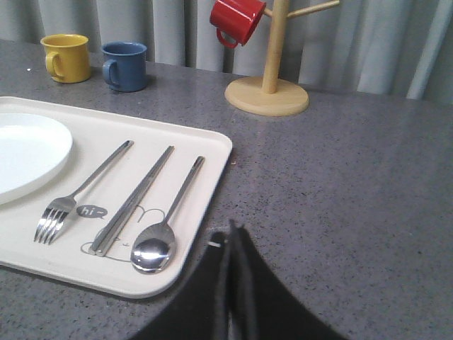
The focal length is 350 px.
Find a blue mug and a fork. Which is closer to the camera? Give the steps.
Blue mug: at (124, 65), depth ≈ 57.6 cm
Fork: at (60, 207), depth ≈ 33.6 cm
Comparison: 33.6 < 57.6
Closer to the camera: fork
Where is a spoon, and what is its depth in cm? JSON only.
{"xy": [154, 246], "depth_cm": 30.8}
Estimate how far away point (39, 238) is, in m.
0.318
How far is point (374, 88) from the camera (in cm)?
66.5
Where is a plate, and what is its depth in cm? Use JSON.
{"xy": [35, 142], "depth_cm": 44.7}
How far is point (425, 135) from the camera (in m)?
0.542
